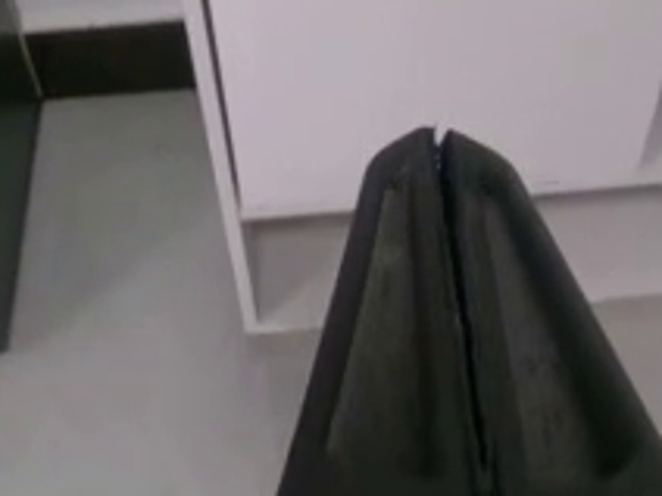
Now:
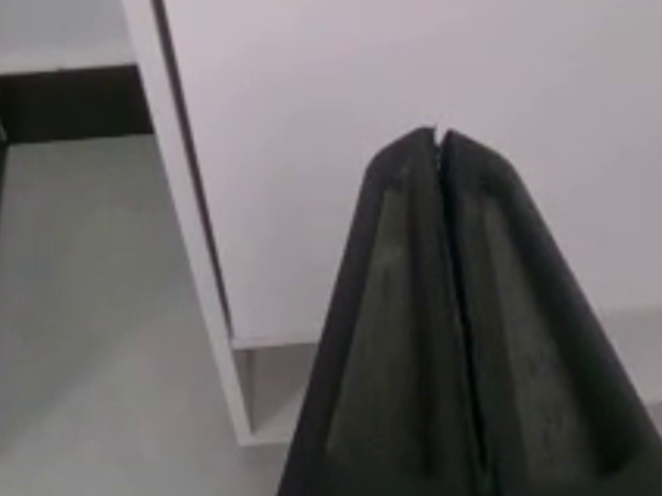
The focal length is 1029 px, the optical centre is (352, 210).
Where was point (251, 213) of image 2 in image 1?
[254, 75]
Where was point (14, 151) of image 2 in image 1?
[48, 106]
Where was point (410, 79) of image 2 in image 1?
out of view
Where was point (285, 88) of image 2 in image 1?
out of view
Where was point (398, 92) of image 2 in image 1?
out of view
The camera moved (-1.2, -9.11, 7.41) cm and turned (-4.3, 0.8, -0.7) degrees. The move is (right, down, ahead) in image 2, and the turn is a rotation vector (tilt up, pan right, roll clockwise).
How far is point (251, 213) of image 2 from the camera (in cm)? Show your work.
Match in image 1: (254, 75)
Lens distortion: small
With the camera's turn undone = (254, 75) rotated by (4.3, -0.8, 0.7) degrees = (240, -6)
Shift in y = -6 - 213 = -219 px
Pixels from centre = -6 - 210 = -216 px
Depth = (focal length * move down - pixels from centre * move ahead) / shift = (1029 * (-9.11) - (-216) * 7.41) / (-219) = (-9374.19 - (-1600.56)) / (-219) = -7773.63 / (-219) = 35.5 cm
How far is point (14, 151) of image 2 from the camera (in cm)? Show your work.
Match in image 1: (48, 106)
Lens distortion: small
With the camera's turn undone = (48, 106) rotated by (4.3, -0.8, 0.7) degrees = (31, 23)
Shift in y = 23 - 151 = -128 px
Pixels from centre = 23 - 210 = -187 px
Depth = (focal length * move down - pixels from centre * move ahead) / shift = (1029 * (-9.11) - (-187) * 7.41) / (-128) = (-9374.19 - (-1385.67)) / (-128) = -7988.52 / (-128) = 62.4 cm
